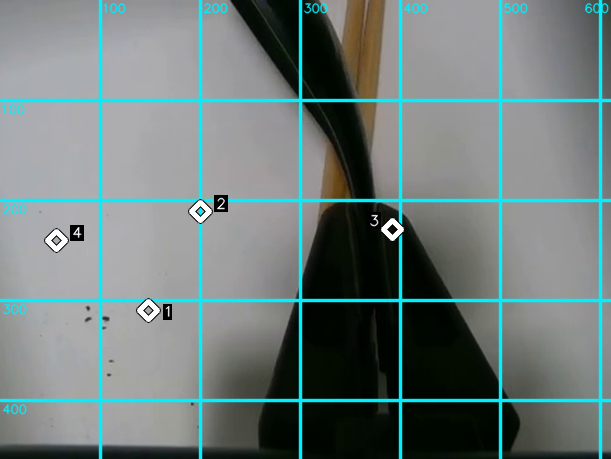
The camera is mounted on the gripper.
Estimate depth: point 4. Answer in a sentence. Relative to the camera, point 4 sits at a depth of 139 mm.
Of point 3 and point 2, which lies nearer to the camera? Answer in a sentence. For point 3 versus point 2, closer to the camera is point 3.
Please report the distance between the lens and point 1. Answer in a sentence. The distance from the camera to point 1 is 137 mm.
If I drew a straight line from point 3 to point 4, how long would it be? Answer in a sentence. The direct distance between point 3 and point 4 works out to 108 mm.
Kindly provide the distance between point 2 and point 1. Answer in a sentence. The distance of point 2 from point 1 is about 36 mm.
